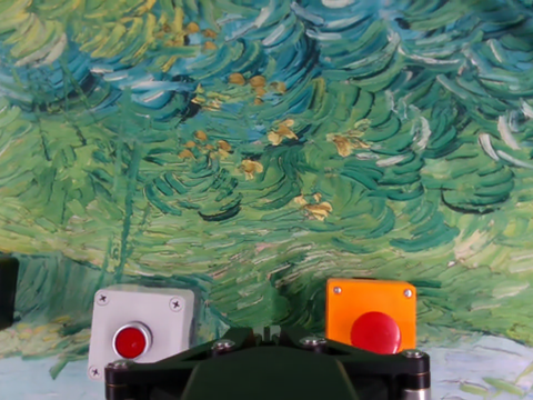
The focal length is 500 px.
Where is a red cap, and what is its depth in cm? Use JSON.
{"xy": [375, 337], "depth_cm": 39.6}
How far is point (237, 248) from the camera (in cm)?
48.8
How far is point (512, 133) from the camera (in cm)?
48.1
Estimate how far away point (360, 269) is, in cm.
48.2
